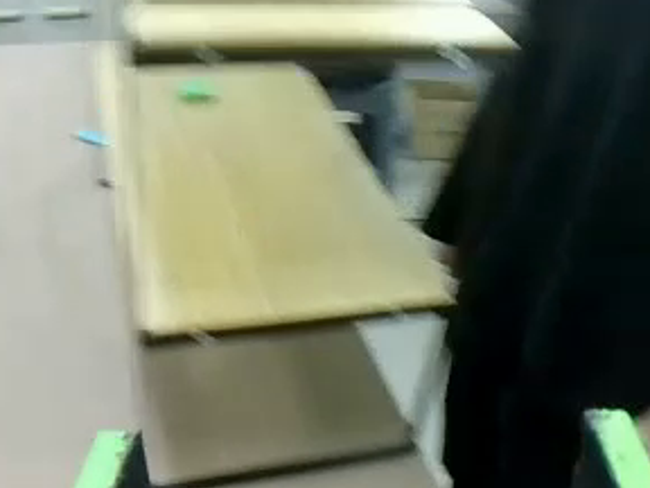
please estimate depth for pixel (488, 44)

Looks like 41.8 centimetres.

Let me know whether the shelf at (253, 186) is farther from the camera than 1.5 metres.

no

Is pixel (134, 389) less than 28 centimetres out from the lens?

no

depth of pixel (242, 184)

Estimated at 60.3 centimetres.

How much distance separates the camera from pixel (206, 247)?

Around 53.6 centimetres.

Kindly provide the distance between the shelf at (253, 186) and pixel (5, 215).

About 33.7 centimetres apart.

